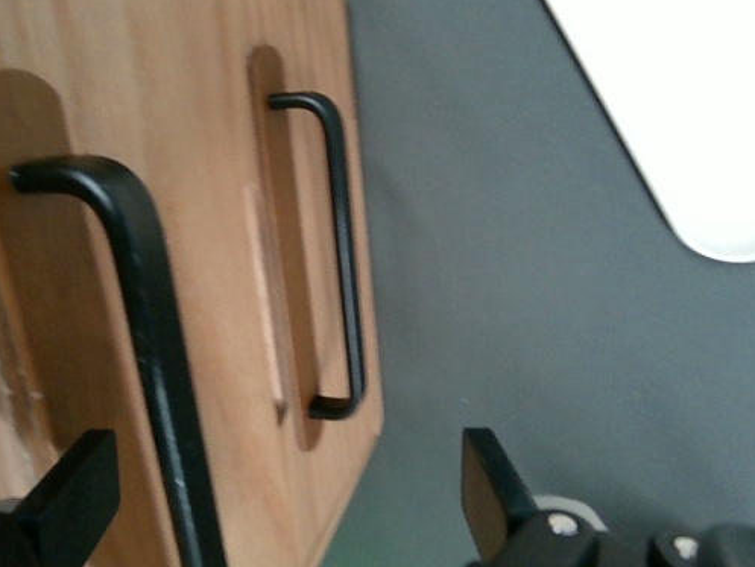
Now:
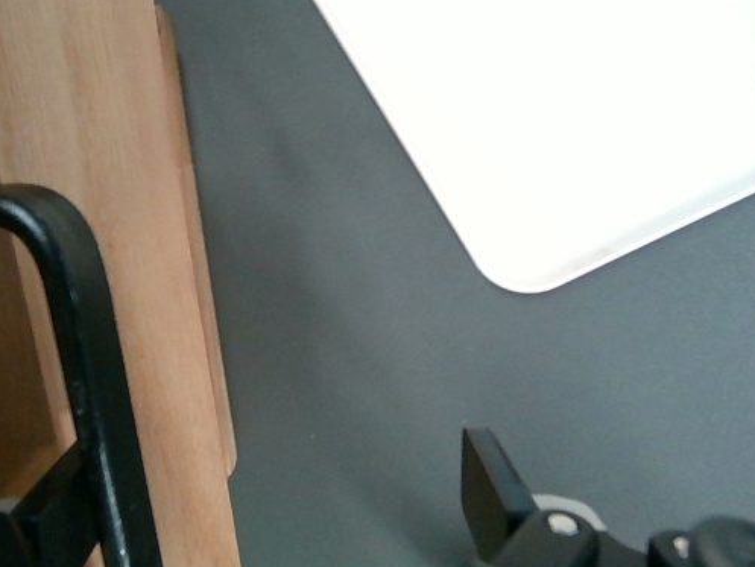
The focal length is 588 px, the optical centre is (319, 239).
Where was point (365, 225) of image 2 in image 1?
[544, 185]
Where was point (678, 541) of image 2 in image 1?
on the gripper
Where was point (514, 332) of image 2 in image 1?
[706, 303]
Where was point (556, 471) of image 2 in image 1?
[740, 452]
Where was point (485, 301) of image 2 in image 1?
[676, 270]
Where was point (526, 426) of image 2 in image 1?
[709, 403]
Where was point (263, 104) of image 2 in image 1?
[439, 54]
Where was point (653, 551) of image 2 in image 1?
on the gripper
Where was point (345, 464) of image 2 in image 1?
[498, 431]
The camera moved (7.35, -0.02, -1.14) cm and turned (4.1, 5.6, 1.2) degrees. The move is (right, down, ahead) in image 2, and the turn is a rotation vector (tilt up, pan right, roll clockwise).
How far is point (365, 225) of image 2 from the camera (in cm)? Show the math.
In image 1: (544, 185)
Lens distortion: small
With the camera's turn undone = (544, 185) rotated by (-4.1, -5.6, -1.2) degrees = (479, 224)
Disparity in x = 479 - 365 = 114 px
Pixels from centre = 479 - 319 = 160 px
Depth = (focal length · move right - pixels from centre · move ahead) / disparity = (588 · 7.35 - 160 · (-1.14)) / 114 = (4321.8 - (-182.4)) / 114 = 4504.2 / 114 = 39.5 cm
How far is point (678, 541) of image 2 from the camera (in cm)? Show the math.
In image 1: it moves with the camera, so can't triangulate
Estimated depth ≈ 9.0 cm
